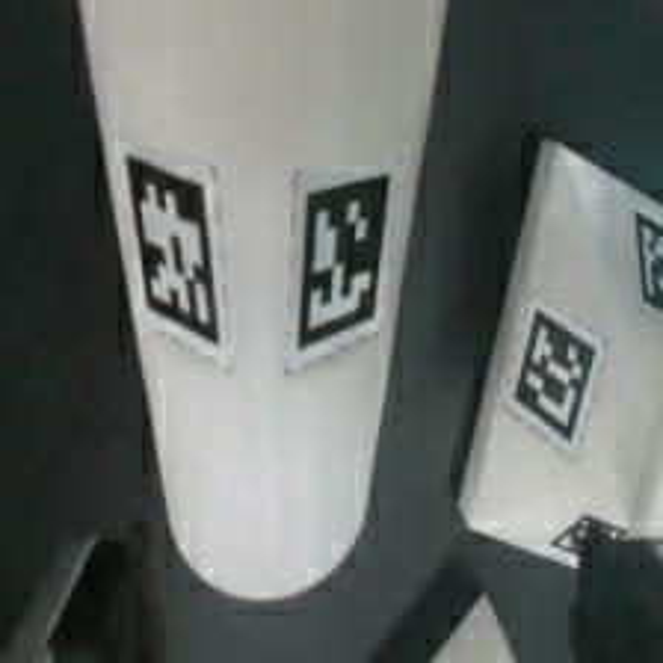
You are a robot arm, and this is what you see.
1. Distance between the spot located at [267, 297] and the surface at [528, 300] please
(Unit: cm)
approximately 11.1cm
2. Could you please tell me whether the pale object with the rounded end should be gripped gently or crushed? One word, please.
Gently
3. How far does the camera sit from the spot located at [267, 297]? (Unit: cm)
approximately 9.0cm
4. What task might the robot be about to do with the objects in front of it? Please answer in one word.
Grasping
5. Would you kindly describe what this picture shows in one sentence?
Several pale objects, some with black-and-white square markers stuck on them, are on a dark surface, with dark parts of what looks like a gripper at the bottom edges.
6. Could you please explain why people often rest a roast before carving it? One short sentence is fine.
Resting helps the meat keep its juices when it is cut.
